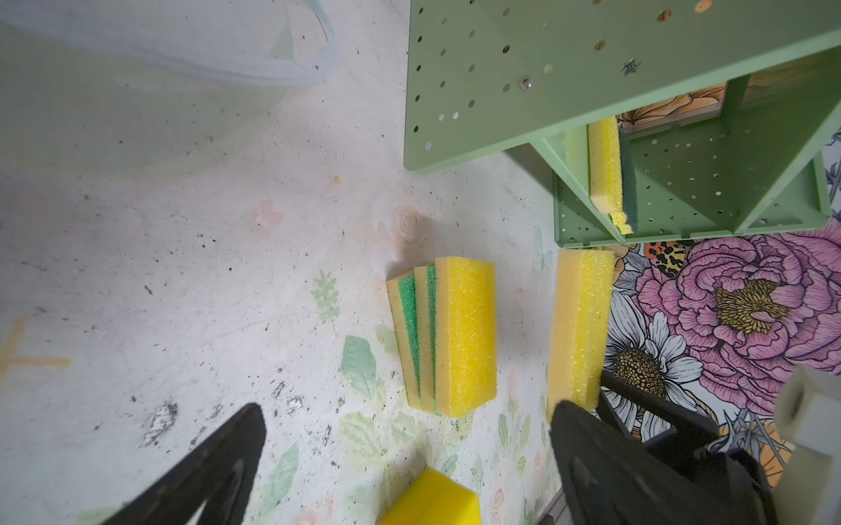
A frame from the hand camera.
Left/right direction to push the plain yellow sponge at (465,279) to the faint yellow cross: left.
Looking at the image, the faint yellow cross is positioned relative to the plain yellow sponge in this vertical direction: down.
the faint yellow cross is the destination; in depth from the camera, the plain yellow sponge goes closer
